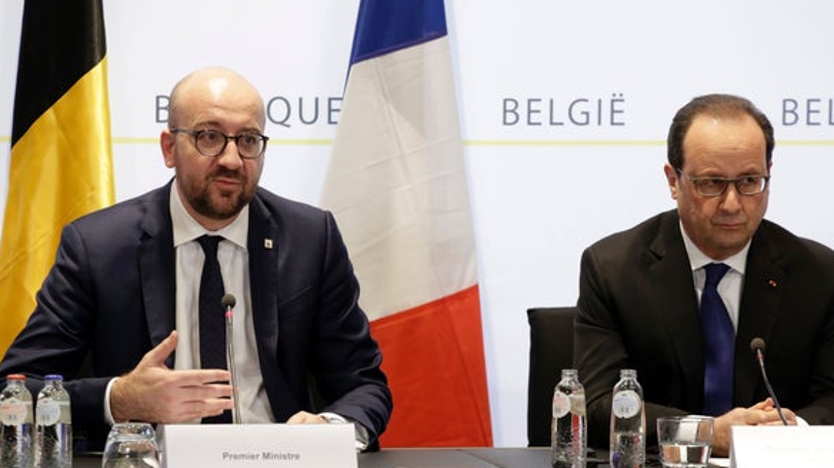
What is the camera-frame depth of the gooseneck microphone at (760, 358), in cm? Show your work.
Opposite edges: (758, 337), (783, 424)
Physical span parallel to the image plane ≈ 18.5 cm
Apparent span = √((783 - 758)² + (424 - 337)²) = 91 px
Focal length ≈ 2660 px
Depth = focal length · physical span / apparent span = 2660 · 18.5 / 91 = 540.8 cm
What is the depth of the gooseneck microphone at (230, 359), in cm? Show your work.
Opposite edges: (228, 293), (234, 423)
Physical span parallel to the image plane ≈ 26.2 cm
Apparent span = √((234 - 228)² + (423 - 293)²) = 130 px
Depth = focal length · physical span / apparent span = 2660 · 26.2 / 130 = 536.1 cm
